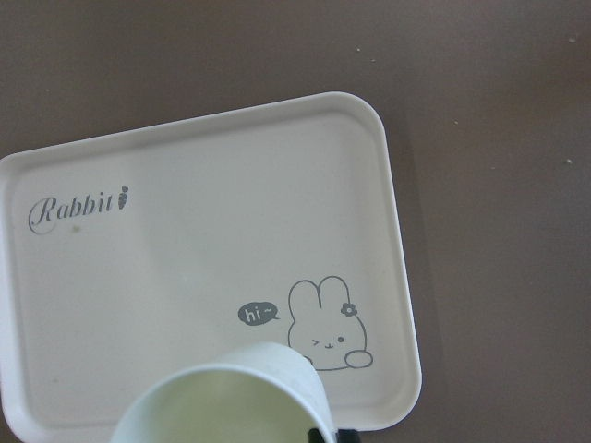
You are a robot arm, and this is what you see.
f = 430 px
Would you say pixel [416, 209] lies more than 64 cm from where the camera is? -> no
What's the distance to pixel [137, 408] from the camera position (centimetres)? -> 18.0 cm
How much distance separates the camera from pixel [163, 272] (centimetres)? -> 31.2 cm
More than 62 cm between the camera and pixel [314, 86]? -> no
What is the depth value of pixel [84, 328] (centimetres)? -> 32.2 cm
